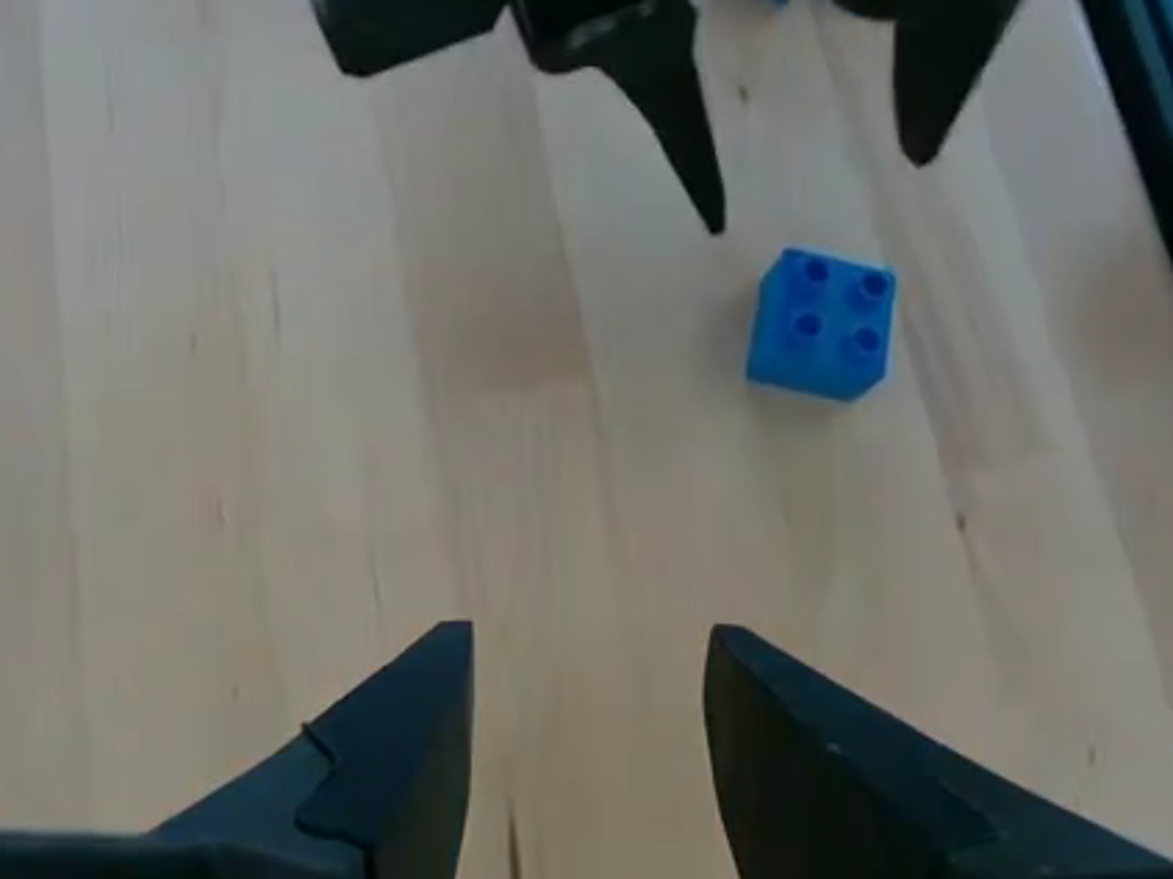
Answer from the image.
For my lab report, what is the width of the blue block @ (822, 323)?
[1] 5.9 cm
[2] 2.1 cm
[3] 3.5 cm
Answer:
[3] 3.5 cm
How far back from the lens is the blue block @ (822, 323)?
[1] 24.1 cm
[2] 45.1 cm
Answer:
[1] 24.1 cm
